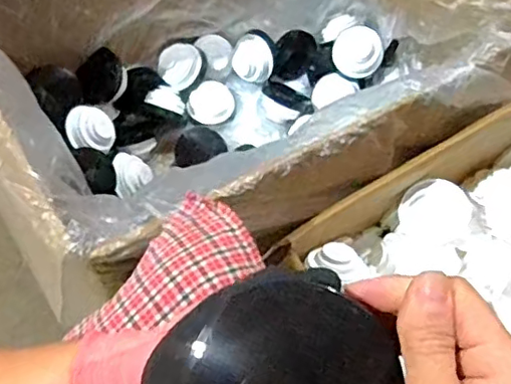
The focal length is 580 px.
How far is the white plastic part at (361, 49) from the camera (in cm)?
97.4
